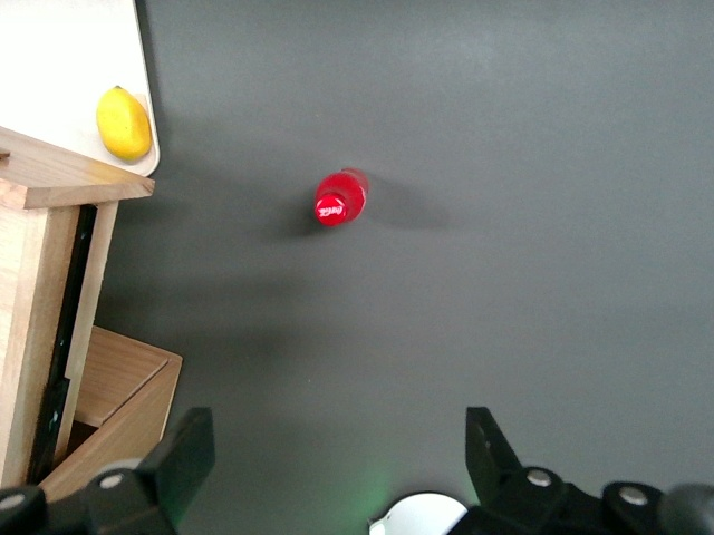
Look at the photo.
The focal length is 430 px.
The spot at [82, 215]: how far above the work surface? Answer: approx. 9.6 inches
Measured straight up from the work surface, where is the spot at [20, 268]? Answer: approx. 11.0 inches
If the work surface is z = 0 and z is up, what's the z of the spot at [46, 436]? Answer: approx. 9.9 inches
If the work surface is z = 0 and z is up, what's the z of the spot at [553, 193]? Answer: approx. 0.0 inches
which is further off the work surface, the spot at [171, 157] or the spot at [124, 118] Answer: the spot at [124, 118]
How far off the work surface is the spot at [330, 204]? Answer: approx. 7.6 inches
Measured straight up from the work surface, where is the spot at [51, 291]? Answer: approx. 10.3 inches
